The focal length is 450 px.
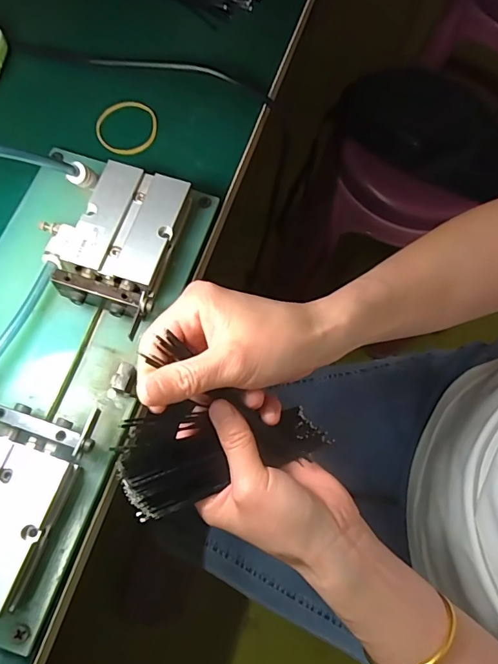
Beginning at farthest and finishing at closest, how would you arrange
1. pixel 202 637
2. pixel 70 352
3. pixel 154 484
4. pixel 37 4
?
pixel 202 637, pixel 37 4, pixel 70 352, pixel 154 484

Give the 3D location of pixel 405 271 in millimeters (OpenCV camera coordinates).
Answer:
(96, -36, 282)

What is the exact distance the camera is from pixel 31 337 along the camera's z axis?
0.859 ft

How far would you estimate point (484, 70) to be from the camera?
1214mm

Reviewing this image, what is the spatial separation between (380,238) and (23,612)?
0.689 m

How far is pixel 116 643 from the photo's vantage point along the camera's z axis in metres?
0.795

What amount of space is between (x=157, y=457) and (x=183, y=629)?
84.2 centimetres

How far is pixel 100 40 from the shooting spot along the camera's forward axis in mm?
364

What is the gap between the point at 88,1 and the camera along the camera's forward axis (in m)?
0.376

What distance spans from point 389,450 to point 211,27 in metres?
0.418

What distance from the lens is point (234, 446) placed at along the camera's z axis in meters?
0.239

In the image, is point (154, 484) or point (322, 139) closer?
point (154, 484)

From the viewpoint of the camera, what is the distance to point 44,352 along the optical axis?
26.0cm

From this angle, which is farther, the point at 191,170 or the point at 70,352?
the point at 191,170

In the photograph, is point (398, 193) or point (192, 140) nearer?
point (192, 140)

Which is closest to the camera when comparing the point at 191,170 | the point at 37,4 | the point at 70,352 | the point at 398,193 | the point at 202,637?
the point at 70,352

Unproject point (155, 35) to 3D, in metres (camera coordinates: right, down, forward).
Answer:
(-0.075, -0.233, 0.375)

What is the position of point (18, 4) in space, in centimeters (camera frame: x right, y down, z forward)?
(-18.2, -25.5, 37.2)

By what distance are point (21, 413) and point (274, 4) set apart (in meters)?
0.568

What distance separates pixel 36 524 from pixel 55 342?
0.105 meters

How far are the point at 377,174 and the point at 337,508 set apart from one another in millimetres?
599

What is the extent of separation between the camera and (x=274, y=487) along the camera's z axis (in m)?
0.230

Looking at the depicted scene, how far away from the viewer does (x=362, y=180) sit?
0.717 meters
